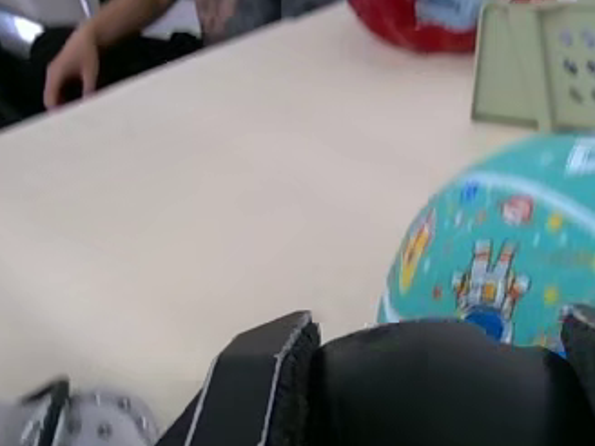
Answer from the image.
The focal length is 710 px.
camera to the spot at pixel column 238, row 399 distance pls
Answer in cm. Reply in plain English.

6.9cm.

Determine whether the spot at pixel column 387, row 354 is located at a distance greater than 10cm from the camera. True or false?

False

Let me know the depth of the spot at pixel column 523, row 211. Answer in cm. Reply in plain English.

It's 25.0cm away.

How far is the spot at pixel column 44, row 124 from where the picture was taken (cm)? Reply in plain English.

About 82.4cm.

